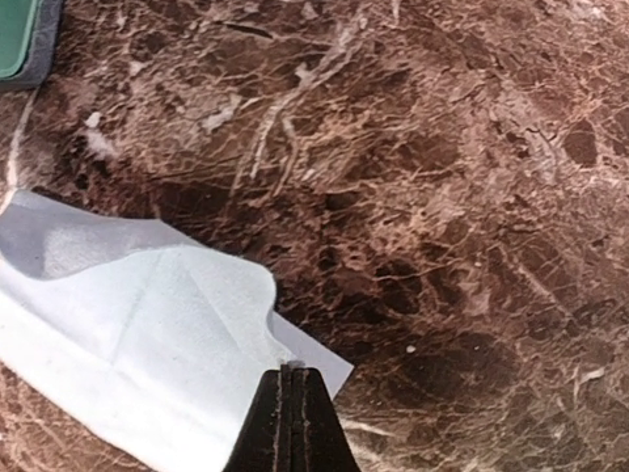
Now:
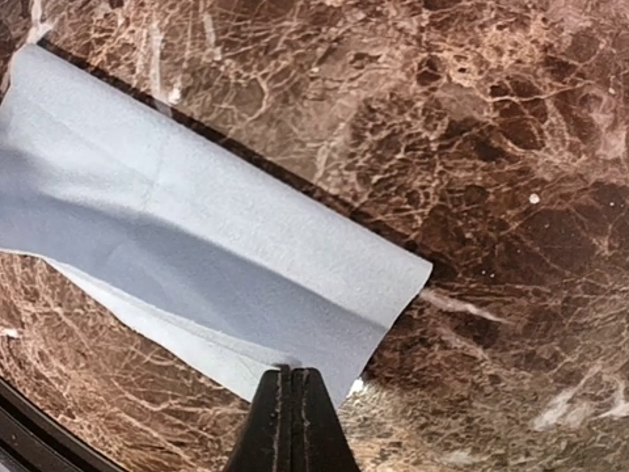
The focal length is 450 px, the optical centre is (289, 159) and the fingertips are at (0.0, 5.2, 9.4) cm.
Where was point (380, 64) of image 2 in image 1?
[290, 254]
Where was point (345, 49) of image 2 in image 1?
[263, 241]
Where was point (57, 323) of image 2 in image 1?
[37, 431]
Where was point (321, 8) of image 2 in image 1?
[245, 208]
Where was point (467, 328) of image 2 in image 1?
[361, 440]
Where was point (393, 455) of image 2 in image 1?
out of view
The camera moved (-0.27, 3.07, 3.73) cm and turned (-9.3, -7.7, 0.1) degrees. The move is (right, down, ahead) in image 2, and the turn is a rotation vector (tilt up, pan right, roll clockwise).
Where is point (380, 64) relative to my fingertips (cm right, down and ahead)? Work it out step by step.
In image 1: (290, 254)
Lens distortion: small
Without the rotation = (290, 254) rotated by (9.3, 7.7, -0.1) degrees = (350, 180)
Disparity in y = 180 - 64 = 116 px
Pixels from centre = 180 - 159 = 21 px
Depth = (focal length * move down - pixels from centre * move ahead) / disparity = (450 * 3.07 - 21 * 3.73) / 116 = (1381.5 - 78.33) / 116 = 1303.17 / 116 = 11.2 cm
Right of the camera = (x - centre x) * depth / focal length = (380 - 289) * 11.2 / 450 = 2.3 cm
Down from the camera = (y - centre y) * depth / focal length = (64 - 159) * 11.2 / 450 = -2.4 cm
Offset = (right, down, depth) - fingertips = (2.3, -2.4, 11.2) - (0.0, 5.2, 9.4) = (2.3, -7.6, 1.8) cm
Between the fingers? no
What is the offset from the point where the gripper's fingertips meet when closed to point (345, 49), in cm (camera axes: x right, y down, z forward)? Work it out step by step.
In image 1: (263, 241)
Lens distortion: small
Without the rotation = (263, 241) rotated by (9.3, 7.7, -0.1) degrees = (324, 167)
Disparity in y = 167 - 49 = 118 px
Pixels from centre = 167 - 159 = 8 px
Depth = (focal length * move down - pixels from centre * move ahead) / disparity = (450 * 3.07 - 8 * 3.73) / 118 = (1381.5 - 29.84) / 118 = 1351.66 / 118 = 11.5 cm
Right of the camera = (x - centre x) * depth / focal length = (345 - 289) * 11.5 / 450 = 1.4 cm
Down from the camera = (y - centre y) * depth / focal length = (49 - 159) * 11.5 / 450 = -2.8 cm
Offset = (right, down, depth) - fingertips = (1.4, -2.8, 11.5) - (0.0, 5.2, 9.4) = (1.4, -8.0, 2.1) cm
Between the fingers? no
